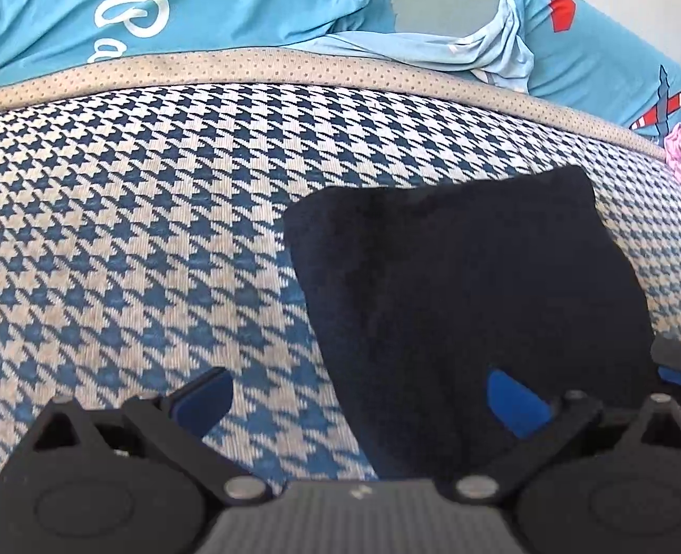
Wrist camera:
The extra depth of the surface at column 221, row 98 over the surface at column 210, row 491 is 23 centimetres.
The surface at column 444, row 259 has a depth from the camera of 20 centimetres.
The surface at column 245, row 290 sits 21 centimetres from the camera.
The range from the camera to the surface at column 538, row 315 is 20 centimetres.
